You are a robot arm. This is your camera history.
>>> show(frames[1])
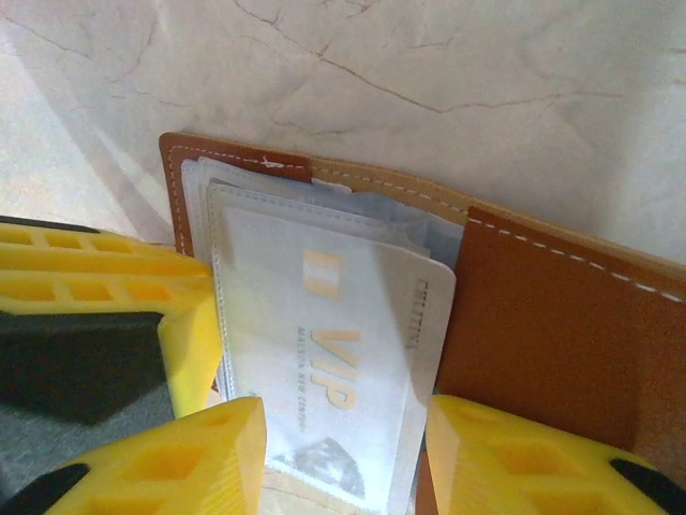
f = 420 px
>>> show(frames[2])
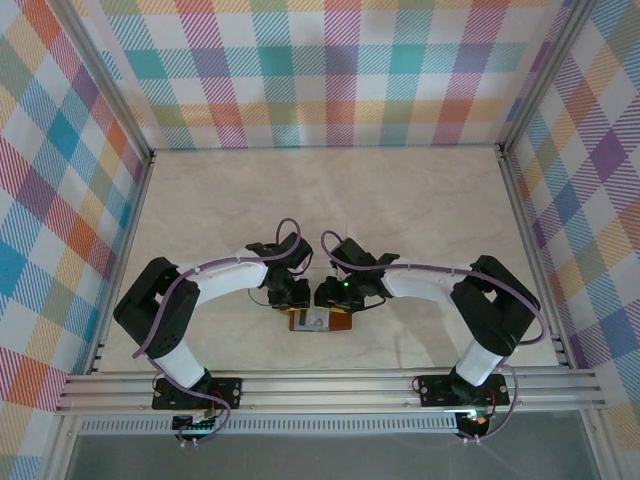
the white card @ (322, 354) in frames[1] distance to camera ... 0.11 m.
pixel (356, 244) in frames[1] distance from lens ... 0.09 m.
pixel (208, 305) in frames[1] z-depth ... 0.11 m.
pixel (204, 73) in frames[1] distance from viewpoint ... 0.11 m.
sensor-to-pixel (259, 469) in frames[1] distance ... 0.09 m.
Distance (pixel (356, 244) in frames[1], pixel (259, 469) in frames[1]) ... 0.05 m.
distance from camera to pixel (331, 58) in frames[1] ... 0.09 m.
